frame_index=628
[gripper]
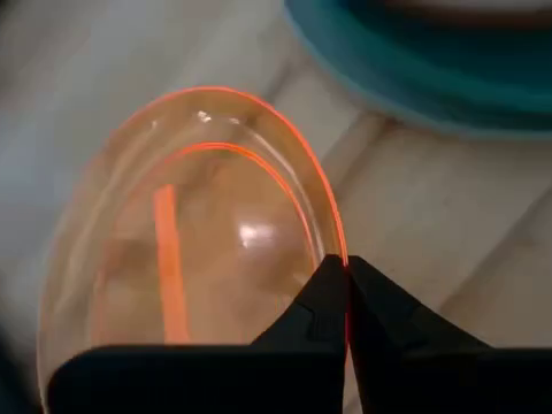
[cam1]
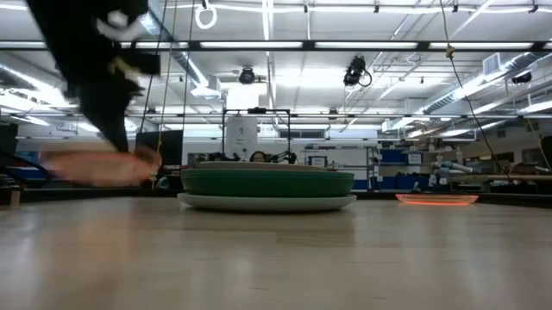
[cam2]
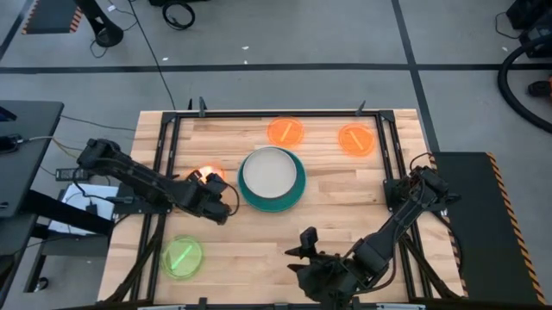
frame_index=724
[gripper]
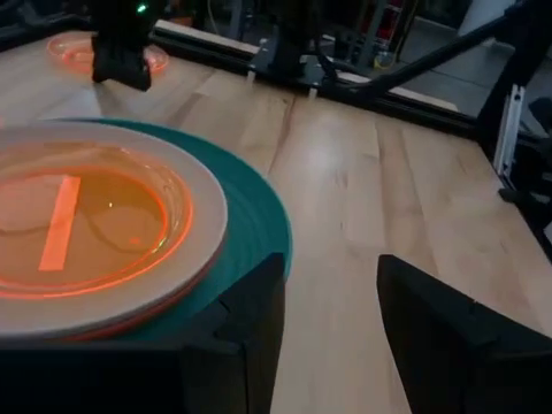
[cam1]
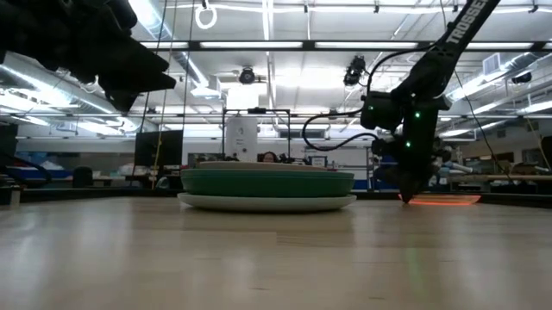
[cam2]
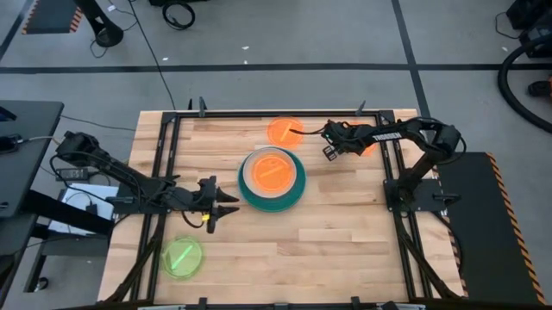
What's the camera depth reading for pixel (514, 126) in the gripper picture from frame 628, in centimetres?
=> 14.3 centimeters.
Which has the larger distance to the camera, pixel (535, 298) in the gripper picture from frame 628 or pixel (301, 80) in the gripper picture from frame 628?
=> Pixel (301, 80) in the gripper picture from frame 628.
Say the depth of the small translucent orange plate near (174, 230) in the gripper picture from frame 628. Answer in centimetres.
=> 18.8 centimeters.
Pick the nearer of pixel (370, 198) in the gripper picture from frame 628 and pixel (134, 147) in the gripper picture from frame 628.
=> Pixel (370, 198) in the gripper picture from frame 628.
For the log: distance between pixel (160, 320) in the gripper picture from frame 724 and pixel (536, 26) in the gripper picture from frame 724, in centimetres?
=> 64.7 centimeters.
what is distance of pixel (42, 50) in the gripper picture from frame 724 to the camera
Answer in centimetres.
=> 55.5 centimeters.
